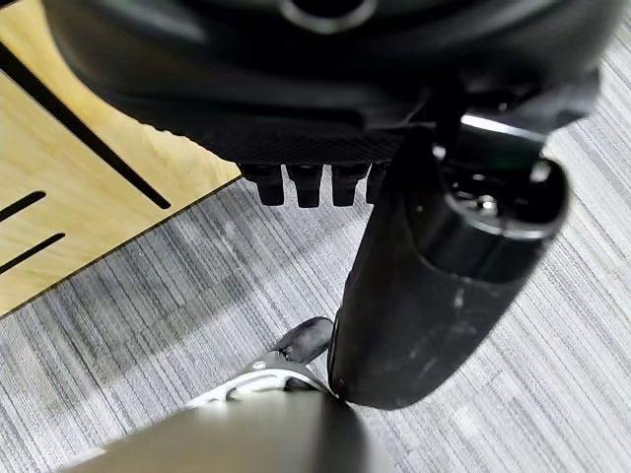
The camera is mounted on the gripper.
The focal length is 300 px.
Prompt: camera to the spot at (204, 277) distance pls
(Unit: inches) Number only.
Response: 23.8

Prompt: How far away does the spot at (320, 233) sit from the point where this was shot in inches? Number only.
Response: 25.4

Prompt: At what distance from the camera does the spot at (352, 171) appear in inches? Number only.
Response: 4.8

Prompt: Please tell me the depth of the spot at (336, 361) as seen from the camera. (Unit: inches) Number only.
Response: 3.5

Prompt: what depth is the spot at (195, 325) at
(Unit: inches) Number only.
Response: 23.0

